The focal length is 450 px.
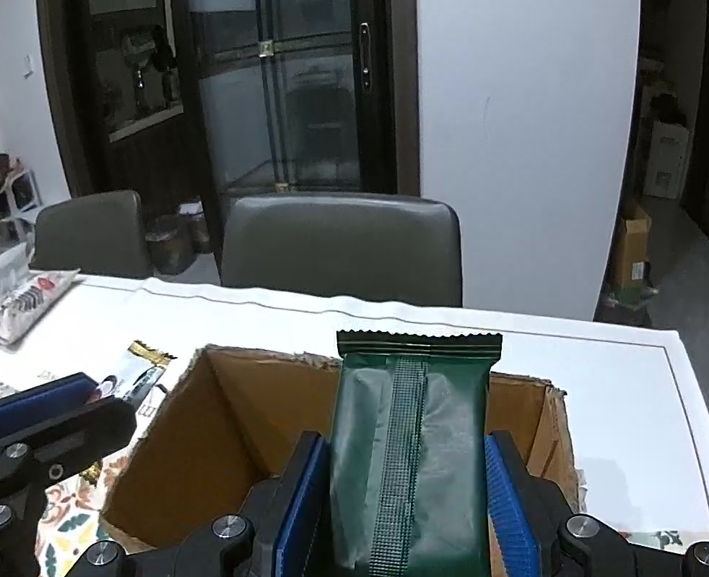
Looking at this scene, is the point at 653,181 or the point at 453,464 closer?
the point at 453,464

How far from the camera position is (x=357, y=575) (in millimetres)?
95

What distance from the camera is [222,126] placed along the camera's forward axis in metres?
1.500

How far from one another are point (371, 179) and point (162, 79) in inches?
92.00

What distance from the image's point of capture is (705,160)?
2276mm

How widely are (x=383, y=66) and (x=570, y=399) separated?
3.691 feet

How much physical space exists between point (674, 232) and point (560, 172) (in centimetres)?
185.0

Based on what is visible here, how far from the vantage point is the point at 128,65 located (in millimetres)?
2407

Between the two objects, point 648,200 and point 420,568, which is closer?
point 420,568

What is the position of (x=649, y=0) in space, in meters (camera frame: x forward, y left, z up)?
(2.444, -2.262, 2.418)

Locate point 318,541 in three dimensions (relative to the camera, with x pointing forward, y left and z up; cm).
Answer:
(10.2, 1.1, -6.5)

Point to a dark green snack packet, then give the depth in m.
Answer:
(409, 460), 0.113 m

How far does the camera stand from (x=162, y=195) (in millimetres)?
2333

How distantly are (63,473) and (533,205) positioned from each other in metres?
1.297

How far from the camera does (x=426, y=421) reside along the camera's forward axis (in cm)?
12.1

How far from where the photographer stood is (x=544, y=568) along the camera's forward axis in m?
0.060

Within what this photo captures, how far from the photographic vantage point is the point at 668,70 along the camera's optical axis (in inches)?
97.67

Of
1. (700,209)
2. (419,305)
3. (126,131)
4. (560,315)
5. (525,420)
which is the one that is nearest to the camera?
(525,420)
